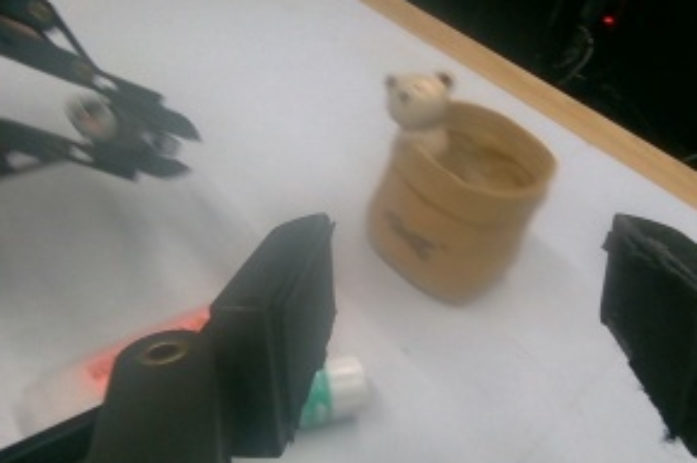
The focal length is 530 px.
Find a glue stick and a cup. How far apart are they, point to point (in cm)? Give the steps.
Glue stick: at (334, 389), depth ≈ 20.1 cm
Cup: at (461, 208), depth ≈ 23.2 cm
Offset in the image plane ≈ 8.8 cm
Depth offset = 23.2 − 20.1 = 3.1 cm
Straight-line distance = √(offset in the image plane² + depth offset²) = √(8.8² + 3.1²) = 9.3 cm
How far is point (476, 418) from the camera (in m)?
0.231
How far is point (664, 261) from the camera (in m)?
0.085
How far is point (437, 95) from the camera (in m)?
0.229
